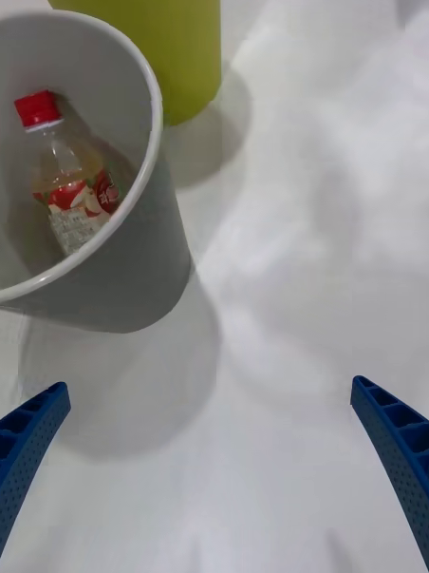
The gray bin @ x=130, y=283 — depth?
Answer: Its depth is about 26.6 cm.
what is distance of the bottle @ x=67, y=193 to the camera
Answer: Depth: 30.3 cm.
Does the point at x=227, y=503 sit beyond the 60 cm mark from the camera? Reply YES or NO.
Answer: NO
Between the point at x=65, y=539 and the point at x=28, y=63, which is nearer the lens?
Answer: The point at x=28, y=63 is closer to the camera.
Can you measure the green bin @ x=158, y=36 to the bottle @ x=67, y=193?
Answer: Estimated: 18.5 cm.
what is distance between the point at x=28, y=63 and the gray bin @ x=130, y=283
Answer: Looks like 18.6 cm.
